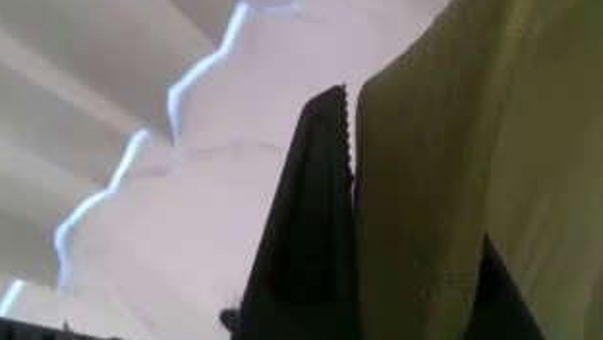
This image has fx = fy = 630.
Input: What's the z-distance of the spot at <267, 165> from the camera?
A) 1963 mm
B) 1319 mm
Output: B)
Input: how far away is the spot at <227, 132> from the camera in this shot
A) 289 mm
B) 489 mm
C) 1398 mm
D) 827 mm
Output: C)
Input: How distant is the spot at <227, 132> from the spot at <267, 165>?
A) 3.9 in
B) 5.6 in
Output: B)
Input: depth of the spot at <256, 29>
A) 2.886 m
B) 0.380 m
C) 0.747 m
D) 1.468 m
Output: D)
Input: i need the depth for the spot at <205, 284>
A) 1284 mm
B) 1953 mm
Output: A)
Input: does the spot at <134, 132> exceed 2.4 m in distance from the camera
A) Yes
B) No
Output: B)
